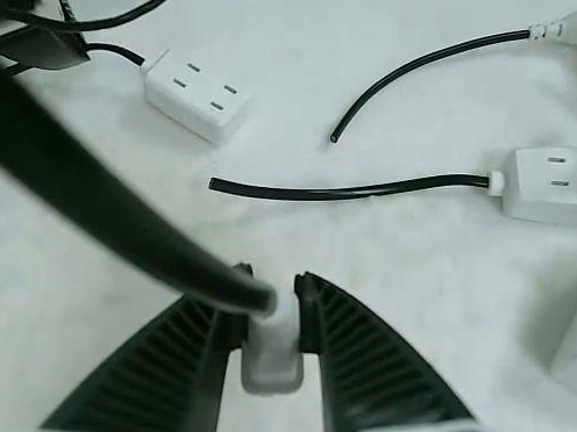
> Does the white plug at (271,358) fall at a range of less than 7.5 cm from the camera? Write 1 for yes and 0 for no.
0
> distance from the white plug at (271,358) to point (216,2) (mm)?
260 mm
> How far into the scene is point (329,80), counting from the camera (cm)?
28.4 cm
